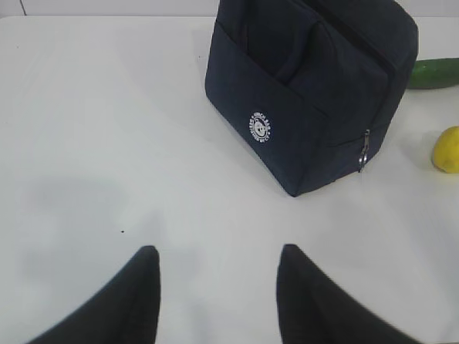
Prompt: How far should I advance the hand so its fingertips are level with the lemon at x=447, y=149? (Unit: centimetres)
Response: 34.3 centimetres.

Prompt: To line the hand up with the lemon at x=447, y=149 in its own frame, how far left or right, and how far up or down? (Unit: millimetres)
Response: 278 millimetres right, then 63 millimetres down.

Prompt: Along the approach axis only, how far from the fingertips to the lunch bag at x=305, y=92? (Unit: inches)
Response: 10.6 inches.

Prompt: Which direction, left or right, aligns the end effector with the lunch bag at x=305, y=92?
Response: Right.

